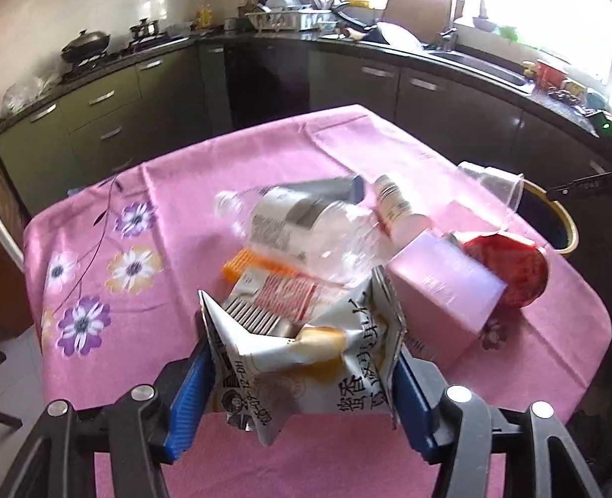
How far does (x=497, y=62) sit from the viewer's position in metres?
0.96

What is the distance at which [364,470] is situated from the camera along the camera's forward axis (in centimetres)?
16.8

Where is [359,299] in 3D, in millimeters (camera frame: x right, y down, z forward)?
(18, 17, 102)

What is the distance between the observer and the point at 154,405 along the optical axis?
6.5 cm

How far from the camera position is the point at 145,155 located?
159.9 centimetres

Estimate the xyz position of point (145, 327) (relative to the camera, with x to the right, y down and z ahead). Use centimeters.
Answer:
(-14.6, 7.1, 24.6)

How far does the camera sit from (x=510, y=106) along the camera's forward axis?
2.132 feet

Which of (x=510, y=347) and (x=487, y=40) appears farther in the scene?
(x=487, y=40)

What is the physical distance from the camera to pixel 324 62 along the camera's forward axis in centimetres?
101.1

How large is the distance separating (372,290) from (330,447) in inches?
5.71

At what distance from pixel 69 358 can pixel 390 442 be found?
291 millimetres

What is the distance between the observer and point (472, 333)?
0.16m

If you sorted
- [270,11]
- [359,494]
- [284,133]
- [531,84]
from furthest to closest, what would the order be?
[270,11] > [531,84] > [284,133] > [359,494]

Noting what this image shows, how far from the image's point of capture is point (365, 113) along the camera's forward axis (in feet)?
1.75

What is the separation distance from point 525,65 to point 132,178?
134.9cm

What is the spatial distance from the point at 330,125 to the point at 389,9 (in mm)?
1201

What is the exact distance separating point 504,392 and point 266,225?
246mm

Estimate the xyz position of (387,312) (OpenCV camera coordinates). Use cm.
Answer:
(2.7, 2.1, 9.8)

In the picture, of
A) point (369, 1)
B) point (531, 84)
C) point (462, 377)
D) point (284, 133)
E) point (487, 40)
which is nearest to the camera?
point (462, 377)

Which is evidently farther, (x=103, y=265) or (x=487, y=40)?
(x=487, y=40)

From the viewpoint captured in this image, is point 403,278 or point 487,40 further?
point 487,40

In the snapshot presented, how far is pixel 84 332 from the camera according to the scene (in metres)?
0.24

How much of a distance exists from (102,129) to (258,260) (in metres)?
1.62
